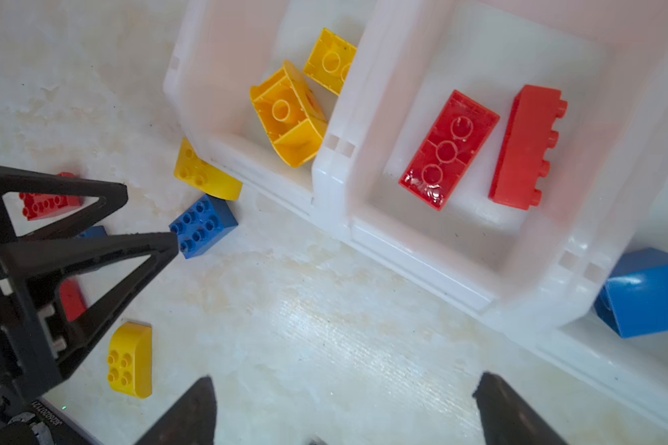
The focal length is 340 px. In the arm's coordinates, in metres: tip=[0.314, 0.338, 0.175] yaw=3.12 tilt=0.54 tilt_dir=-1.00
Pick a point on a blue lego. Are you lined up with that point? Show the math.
Blue lego: pixel (649, 300)
Spot straight below the gripper: (406, 282)
Offset right in the image ≈ 0.125 m
Offset up in the image ≈ 0.001 m
Image right, in the arm's axes = (cos(yaw), sin(yaw)) = (cos(3.12), sin(3.12)) = (-1.000, 0.022)
Image up, in the arm's axes = (-sin(yaw), cos(yaw)) = (-0.022, -1.000)
Move = offset right × image right + offset up × image up = 0.125 × (-1.000, 0.022) + 0.001 × (-0.022, -1.000) = (-0.125, 0.002) m
New position = tip + move = (0.314, 0.338) + (-0.125, 0.002) = (0.189, 0.340) m
Length of the move = √((-0.125)² + 0.002²) = 0.125 m
Lined up (within 0.02 m)? 0.125 ≥ 0.02, so no
